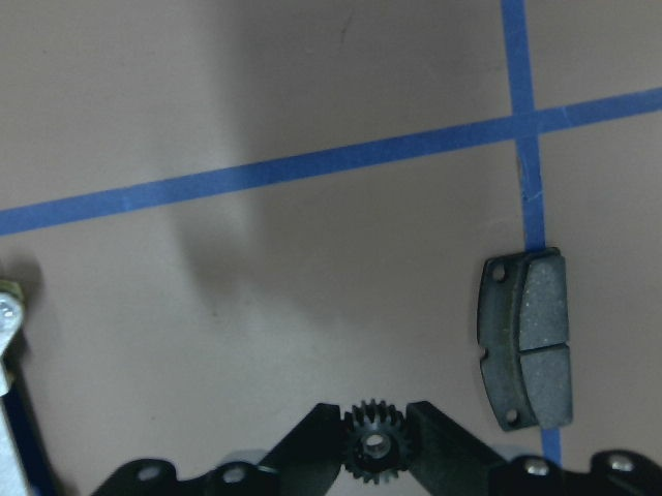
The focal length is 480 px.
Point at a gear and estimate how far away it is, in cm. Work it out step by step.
Pixel: (378, 441)
Edges: (346, 441), (411, 443)
Span in pixels = √((411 − 346)² + (443 − 441)²) = 65 px
Real span ≈ 1.9 cm
Distance from the camera = focal length × real span / span in pixels = 480 × 1.9 / 65 = 14.0 cm
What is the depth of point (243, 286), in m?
0.199
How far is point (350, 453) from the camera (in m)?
0.141
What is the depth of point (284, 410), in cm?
21.5
